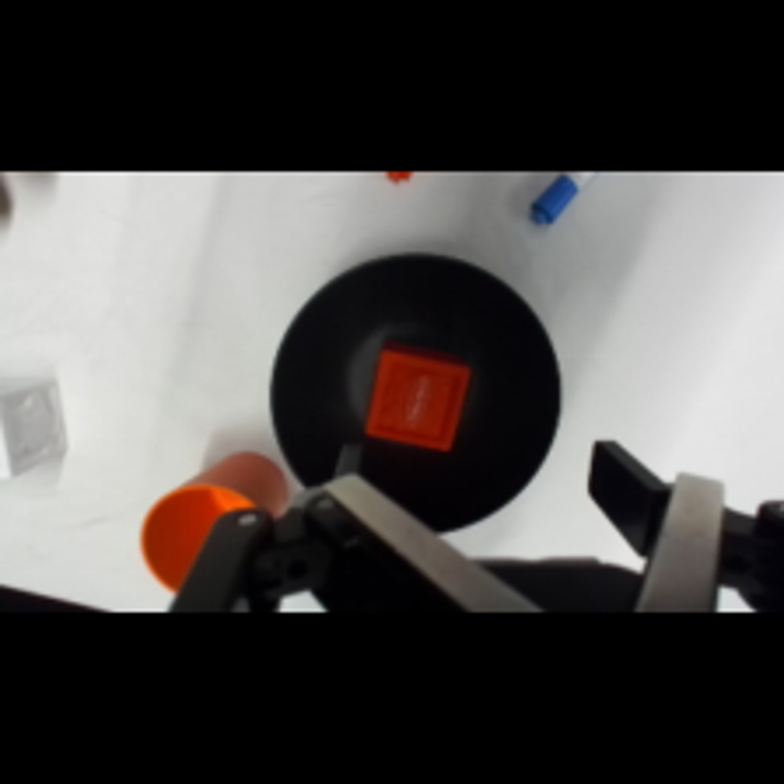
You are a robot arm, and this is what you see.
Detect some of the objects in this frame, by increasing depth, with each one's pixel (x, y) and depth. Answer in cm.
blue capped marker: [565, 190]; 27.5 cm
small orange object: [418, 397]; 27.7 cm
small orange object: [176, 530]; 28.0 cm
orange cup: [180, 523]; 28.3 cm
brown object: [260, 481]; 28.4 cm
clear plastic block: [33, 435]; 28.8 cm
black bowl: [327, 358]; 29.0 cm

